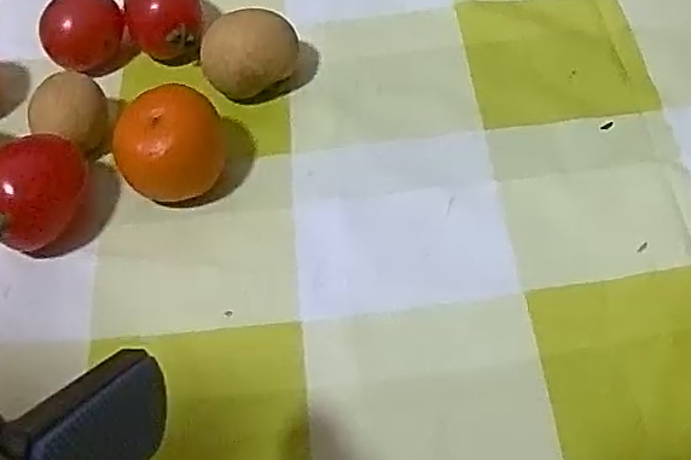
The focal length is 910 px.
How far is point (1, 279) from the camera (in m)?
0.22
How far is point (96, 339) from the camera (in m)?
0.21
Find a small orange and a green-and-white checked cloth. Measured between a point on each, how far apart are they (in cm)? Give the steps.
Small orange: pixel (170, 150), depth ≈ 23.3 cm
Green-and-white checked cloth: pixel (646, 112), depth ≈ 26.8 cm
Difference in the image plane ≈ 13.4 cm
Depth difference = 26.8 − 23.3 = 3.5 cm
Distance = √(difference in the image plane² + depth difference²) = √(13.4² + 3.5²) = 13.8 cm
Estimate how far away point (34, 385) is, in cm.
20.4
